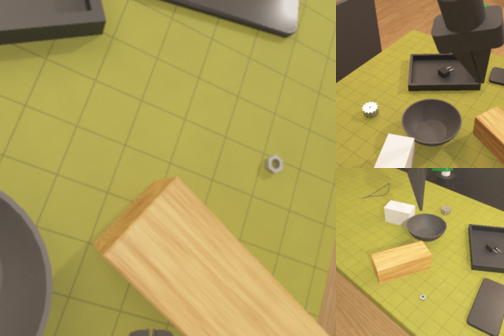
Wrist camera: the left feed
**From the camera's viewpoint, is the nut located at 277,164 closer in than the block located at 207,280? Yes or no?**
No

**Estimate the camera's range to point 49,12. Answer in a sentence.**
I'd estimate 0.24 m.

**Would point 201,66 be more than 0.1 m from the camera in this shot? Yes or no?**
Yes

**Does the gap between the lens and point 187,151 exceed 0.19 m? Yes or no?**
Yes

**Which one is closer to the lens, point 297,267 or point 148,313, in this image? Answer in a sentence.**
Point 148,313 sits closer.

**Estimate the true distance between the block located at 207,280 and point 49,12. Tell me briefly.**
Around 0.21 m, point to point.

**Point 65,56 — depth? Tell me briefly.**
Approximately 0.24 m.

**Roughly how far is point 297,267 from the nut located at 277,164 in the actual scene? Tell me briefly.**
0.08 m or so.

